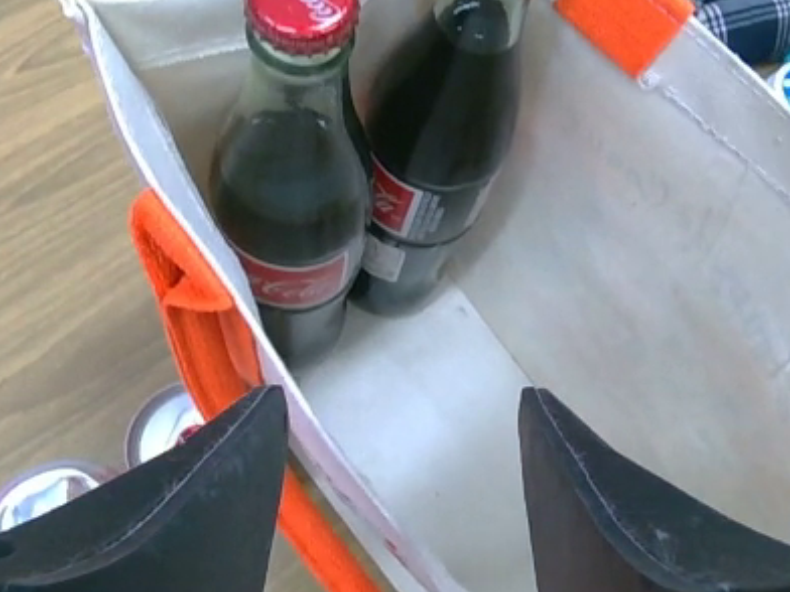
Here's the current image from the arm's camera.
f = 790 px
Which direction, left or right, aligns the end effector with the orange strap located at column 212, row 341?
The side of the gripper that the orange strap located at column 212, row 341 is on is the left.
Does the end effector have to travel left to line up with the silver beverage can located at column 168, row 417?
Yes.
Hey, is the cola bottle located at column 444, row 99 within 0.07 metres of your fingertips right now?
No.
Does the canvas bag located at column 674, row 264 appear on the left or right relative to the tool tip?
With the gripper as reference, the canvas bag sits to the right.
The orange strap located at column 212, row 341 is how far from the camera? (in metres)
Relative to the camera, the orange strap located at column 212, row 341 sits at a depth of 0.232 metres.
